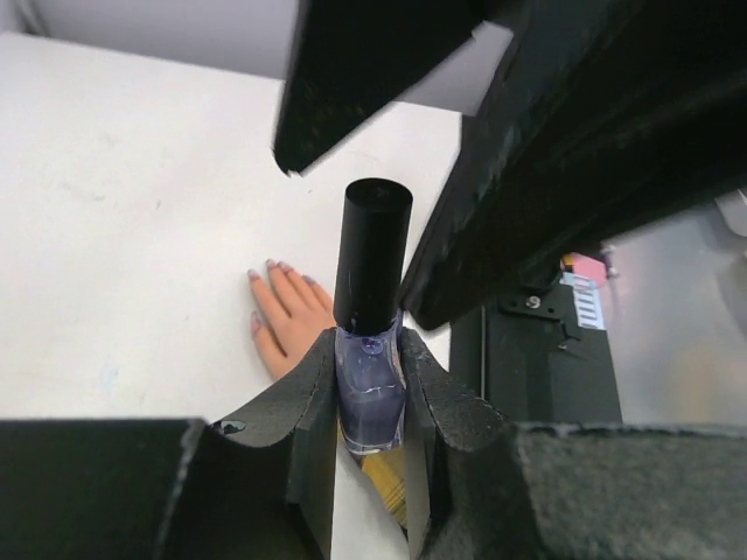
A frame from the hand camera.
How wide is the small purple bottle, so I know how far to open the claw? Report lengths in inches. Reply in plain English.
A gripper closing on the small purple bottle needs an opening of about 0.7 inches.
From where this photo was taken, how far away is the small purple bottle? Report lengths in inches. Reply in plain English.
From the lens, the small purple bottle is about 3.7 inches away.
